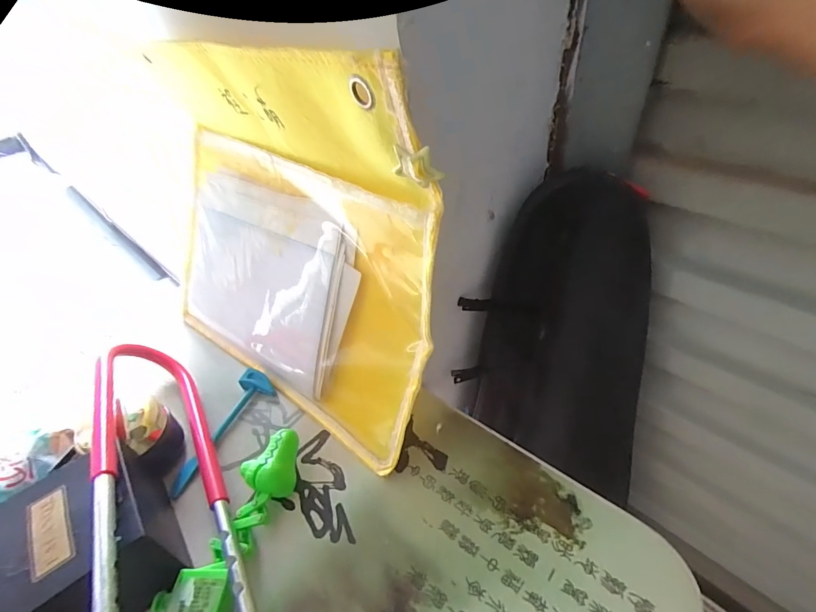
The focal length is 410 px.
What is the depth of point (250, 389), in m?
0.347
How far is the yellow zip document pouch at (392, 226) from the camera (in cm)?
33.8
